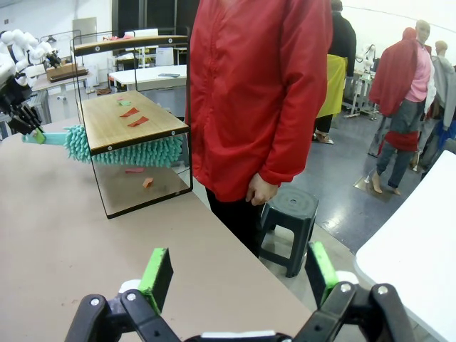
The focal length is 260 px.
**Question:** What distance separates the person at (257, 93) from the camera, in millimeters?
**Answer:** 573 millimeters

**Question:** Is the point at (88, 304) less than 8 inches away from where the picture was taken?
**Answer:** Yes

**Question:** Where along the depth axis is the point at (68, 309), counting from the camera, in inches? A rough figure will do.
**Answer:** 12 inches

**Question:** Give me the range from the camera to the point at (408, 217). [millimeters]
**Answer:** 546 millimeters

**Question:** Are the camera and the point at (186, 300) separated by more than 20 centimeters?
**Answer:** Yes

